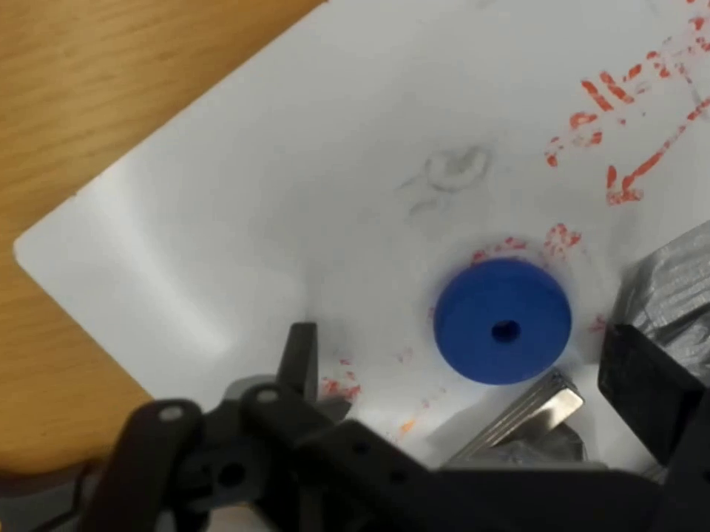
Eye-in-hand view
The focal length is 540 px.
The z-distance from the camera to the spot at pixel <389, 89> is 0.140 m.
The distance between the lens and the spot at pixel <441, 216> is 0.153 m.
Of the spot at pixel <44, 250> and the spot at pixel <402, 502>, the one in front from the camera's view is the spot at pixel <402, 502>.
